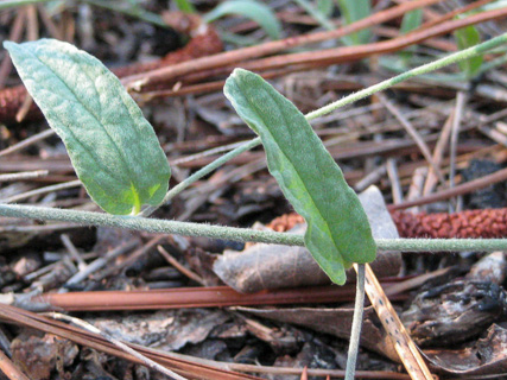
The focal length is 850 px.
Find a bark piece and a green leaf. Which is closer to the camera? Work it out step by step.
Bark piece: pixel (297, 258), depth ~ 15.7 cm
Green leaf: pixel (304, 176), depth ~ 13.4 cm
Depths: 13.4 < 15.7
Closer: green leaf
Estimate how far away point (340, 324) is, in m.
0.153
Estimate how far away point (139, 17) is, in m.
0.233
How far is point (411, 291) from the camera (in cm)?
15.9
